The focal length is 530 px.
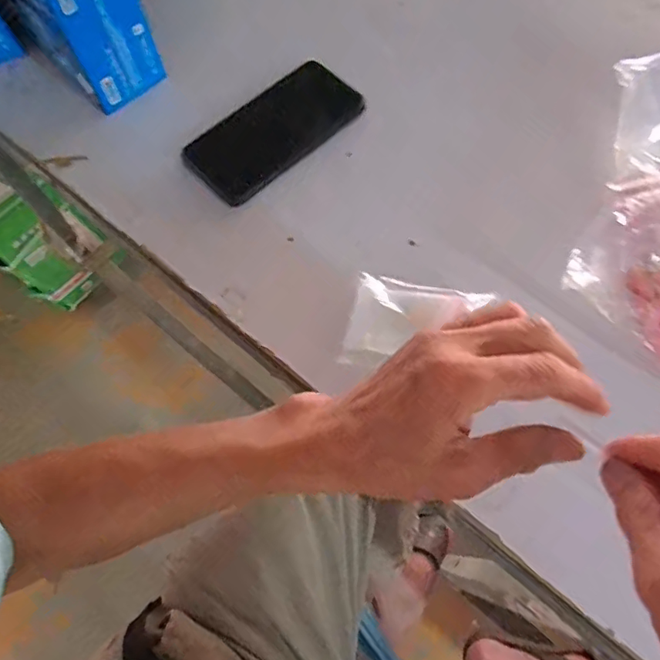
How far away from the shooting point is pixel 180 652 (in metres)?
0.373

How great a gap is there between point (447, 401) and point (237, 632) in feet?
1.012

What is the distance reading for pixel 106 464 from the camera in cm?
30.7

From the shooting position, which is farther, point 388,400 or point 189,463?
point 189,463

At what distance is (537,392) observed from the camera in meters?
0.244

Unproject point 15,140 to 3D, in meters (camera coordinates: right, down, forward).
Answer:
(-0.441, -0.265, 0.741)

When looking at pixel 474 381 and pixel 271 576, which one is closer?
pixel 474 381

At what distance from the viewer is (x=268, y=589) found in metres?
0.437

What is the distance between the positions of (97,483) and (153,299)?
34.40 inches

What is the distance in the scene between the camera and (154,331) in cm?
116.4

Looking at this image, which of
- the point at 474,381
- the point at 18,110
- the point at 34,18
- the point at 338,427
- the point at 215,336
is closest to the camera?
the point at 474,381

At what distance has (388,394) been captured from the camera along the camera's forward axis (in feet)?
0.850

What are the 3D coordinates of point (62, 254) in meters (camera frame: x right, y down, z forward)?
(-0.555, -0.158, 1.099)

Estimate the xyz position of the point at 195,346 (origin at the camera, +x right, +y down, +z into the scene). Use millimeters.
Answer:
(-293, 36, 1153)

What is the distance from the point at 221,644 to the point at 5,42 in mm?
598

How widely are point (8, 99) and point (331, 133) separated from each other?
0.430m

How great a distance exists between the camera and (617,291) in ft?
1.258

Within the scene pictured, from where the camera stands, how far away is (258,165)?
1.481 ft

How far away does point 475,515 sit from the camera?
1.133 ft

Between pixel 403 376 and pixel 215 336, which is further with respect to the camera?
pixel 215 336

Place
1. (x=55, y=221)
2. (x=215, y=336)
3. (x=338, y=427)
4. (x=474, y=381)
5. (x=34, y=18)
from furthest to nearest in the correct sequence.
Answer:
(x=215, y=336) → (x=55, y=221) → (x=34, y=18) → (x=338, y=427) → (x=474, y=381)

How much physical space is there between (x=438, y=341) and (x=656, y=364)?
20.9 centimetres

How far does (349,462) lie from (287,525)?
220mm
